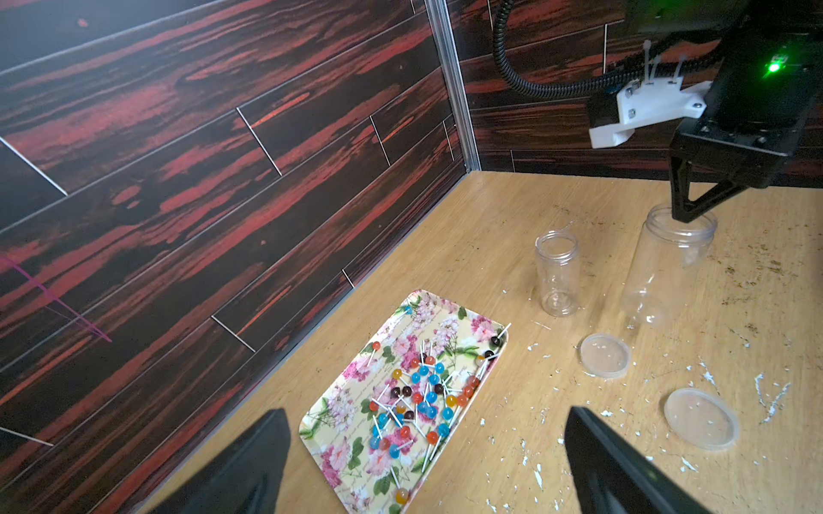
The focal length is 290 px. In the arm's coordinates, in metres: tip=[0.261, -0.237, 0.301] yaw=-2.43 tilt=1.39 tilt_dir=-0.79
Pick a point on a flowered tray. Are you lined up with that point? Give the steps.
Flowered tray: at (337, 463)
Spot straight below the gripper: below the image
Gap right in the image ≈ -0.220 m
Gap up in the image ≈ 0.104 m
Image right, in the arm's axes = (cos(yaw), sin(yaw)) = (cos(-2.43), sin(-2.43)) = (-0.757, -0.653)
Image up, in the arm's axes = (-sin(yaw), cos(yaw)) = (0.653, -0.757)
Move = gap right × image right + gap up × image up = -0.220 × (-0.757, -0.653) + 0.104 × (0.653, -0.757) = (0.234, 0.065) m
New position = tip + move = (0.261, -0.237) + (0.234, 0.065) = (0.495, -0.172) m
Length of the move = √(0.234² + 0.065²) = 0.243 m
Lined up (within 0.02 m)? 0.243 ≥ 0.02, so no
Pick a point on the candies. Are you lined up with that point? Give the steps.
Candies: at (418, 396)
Spot straight below the gripper: below the image
Gap right in the image ≈ -0.105 m
Gap up in the image ≈ 0.170 m
Image right, in the arm's axes = (cos(yaw), sin(yaw)) = (cos(-2.43), sin(-2.43)) = (-0.757, -0.653)
Image up, in the arm's axes = (-sin(yaw), cos(yaw)) = (0.653, -0.757)
Move = gap right × image right + gap up × image up = -0.105 × (-0.757, -0.653) + 0.170 × (0.653, -0.757) = (0.190, -0.060) m
New position = tip + move = (0.261, -0.237) + (0.190, -0.060) = (0.451, -0.297) m
Length of the move = √(0.190² + (-0.060)²) = 0.199 m
Lined up (within 0.02 m)? 0.199 ≥ 0.02, so no
